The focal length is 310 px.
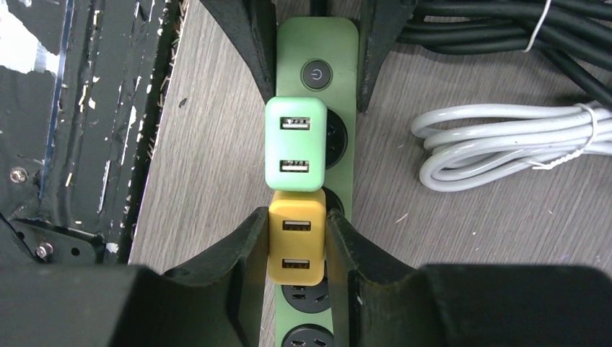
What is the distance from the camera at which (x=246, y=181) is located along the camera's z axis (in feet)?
0.699

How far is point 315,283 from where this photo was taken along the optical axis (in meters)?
0.141

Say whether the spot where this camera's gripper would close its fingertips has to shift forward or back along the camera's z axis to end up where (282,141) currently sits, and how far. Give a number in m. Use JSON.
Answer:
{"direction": "back", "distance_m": 0.018}

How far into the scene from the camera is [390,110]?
0.201 m

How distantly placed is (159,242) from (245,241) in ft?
0.494

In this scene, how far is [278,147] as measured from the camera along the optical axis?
0.132 meters

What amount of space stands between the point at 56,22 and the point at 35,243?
0.492ft

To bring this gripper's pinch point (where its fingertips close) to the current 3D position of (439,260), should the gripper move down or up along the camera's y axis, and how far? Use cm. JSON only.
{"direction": "down", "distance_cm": 4.0}

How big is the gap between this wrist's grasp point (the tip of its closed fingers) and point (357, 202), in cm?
7.4

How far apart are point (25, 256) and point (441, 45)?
30.5 cm

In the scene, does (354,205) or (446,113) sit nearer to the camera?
(446,113)

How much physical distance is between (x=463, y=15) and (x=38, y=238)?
30.1 centimetres

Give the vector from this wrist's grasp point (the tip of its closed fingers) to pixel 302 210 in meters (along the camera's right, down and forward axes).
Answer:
(0.003, -0.004, -0.014)

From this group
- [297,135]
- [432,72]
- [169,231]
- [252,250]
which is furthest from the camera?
[169,231]

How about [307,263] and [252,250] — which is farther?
[307,263]

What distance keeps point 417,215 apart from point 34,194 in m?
0.267

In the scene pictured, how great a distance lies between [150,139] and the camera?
0.701ft

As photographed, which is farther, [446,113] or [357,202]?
[357,202]

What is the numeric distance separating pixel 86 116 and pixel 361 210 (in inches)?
7.84

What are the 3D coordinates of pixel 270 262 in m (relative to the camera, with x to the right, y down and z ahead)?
(-0.014, 0.038, 0.139)

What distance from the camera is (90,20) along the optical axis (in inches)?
7.84

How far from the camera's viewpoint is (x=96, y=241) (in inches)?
8.71

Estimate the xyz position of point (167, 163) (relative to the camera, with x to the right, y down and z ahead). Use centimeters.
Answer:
(-9.2, -0.9, 21.3)

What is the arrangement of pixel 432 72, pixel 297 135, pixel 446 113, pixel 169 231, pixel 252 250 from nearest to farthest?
pixel 252 250 < pixel 297 135 < pixel 446 113 < pixel 432 72 < pixel 169 231

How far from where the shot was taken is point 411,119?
20.1cm

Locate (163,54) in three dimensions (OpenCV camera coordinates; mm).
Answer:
(-90, -80, 202)

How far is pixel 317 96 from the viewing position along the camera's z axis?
0.563ft
